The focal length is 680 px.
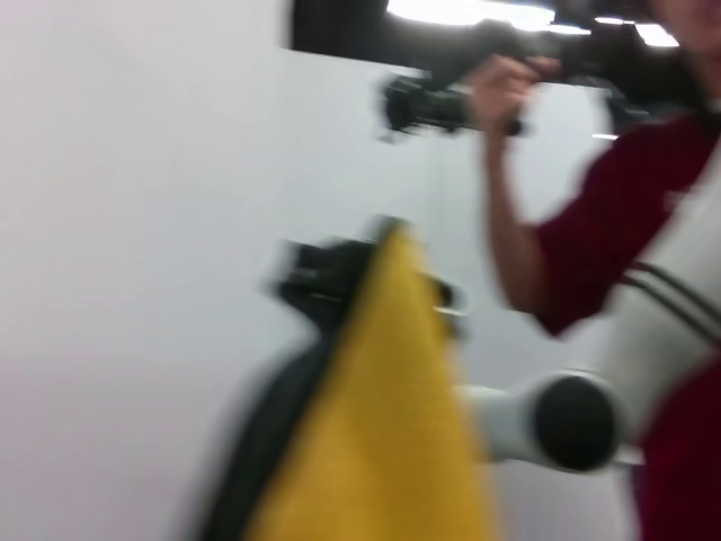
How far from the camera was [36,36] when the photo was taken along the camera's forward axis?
28.46 inches

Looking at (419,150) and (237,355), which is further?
(419,150)

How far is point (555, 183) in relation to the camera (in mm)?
1427

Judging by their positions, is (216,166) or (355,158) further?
(355,158)

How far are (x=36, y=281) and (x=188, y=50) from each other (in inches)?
11.84

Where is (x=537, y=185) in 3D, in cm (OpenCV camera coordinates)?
(37.9, -18.1, 141.2)

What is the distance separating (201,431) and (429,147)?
745 millimetres

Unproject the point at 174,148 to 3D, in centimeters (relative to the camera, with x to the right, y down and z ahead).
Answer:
(-19.6, -13.7, 75.4)

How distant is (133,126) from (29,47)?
127 millimetres

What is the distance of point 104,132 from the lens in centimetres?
73.3

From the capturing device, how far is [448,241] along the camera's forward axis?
1.25 metres

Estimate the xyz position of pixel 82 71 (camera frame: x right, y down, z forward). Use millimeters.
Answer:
(-286, -214, 734)

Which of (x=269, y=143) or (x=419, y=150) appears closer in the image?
(x=269, y=143)

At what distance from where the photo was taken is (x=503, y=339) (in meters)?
1.17

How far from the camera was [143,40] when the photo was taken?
29.87 inches

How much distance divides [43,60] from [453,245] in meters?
0.76

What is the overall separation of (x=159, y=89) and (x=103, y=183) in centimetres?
12.2

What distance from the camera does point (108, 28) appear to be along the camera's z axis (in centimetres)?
74.8

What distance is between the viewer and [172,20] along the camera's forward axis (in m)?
0.77

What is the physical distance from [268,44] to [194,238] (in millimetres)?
247

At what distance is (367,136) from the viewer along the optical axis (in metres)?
1.24
